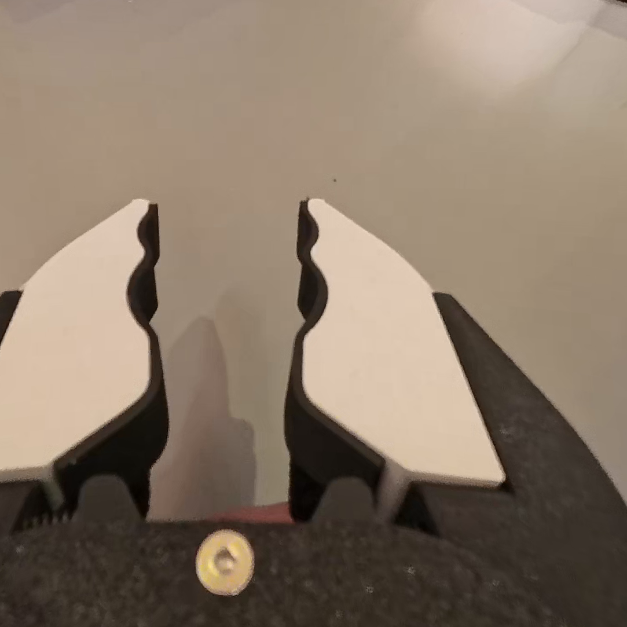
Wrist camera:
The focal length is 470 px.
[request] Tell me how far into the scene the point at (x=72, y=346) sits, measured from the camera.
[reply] roughly 75 millimeters
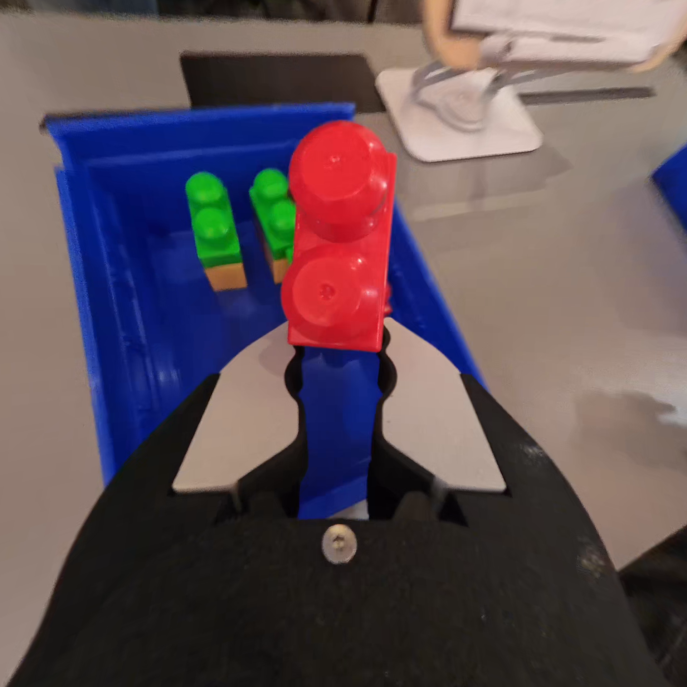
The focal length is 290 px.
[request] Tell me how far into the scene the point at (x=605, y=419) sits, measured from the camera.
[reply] roughly 313 millimeters
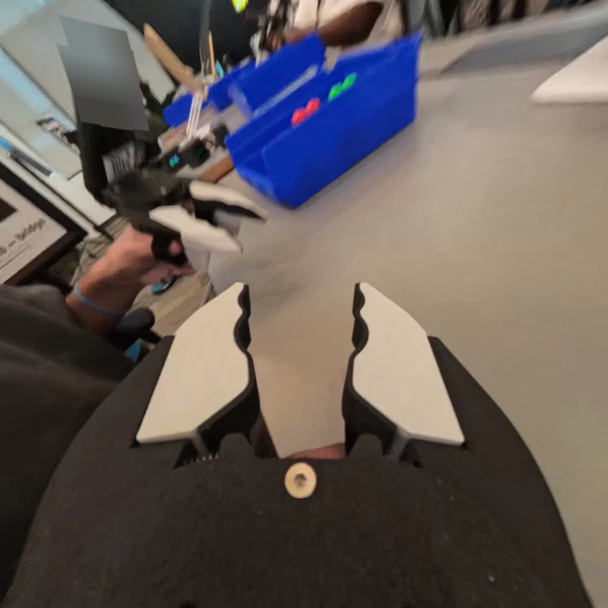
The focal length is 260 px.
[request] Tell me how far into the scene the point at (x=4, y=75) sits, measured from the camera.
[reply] roughly 3135 millimeters
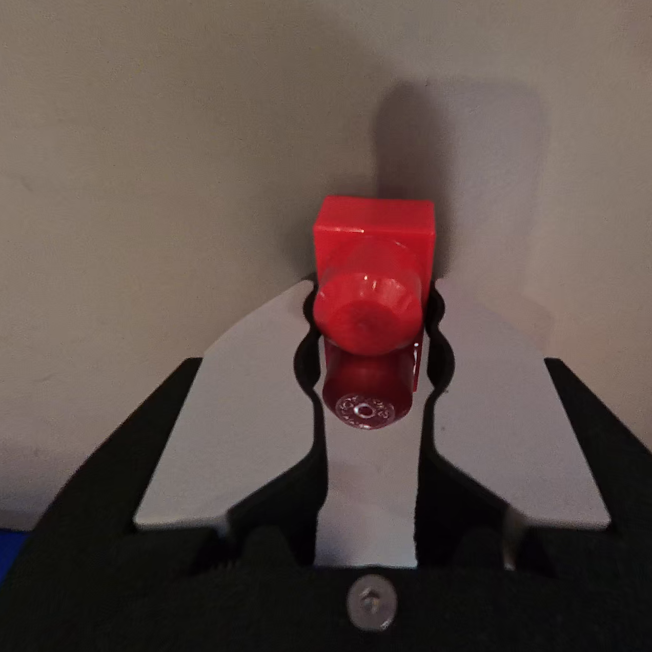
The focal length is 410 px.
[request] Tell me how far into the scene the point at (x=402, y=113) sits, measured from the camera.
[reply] roughly 108 millimeters
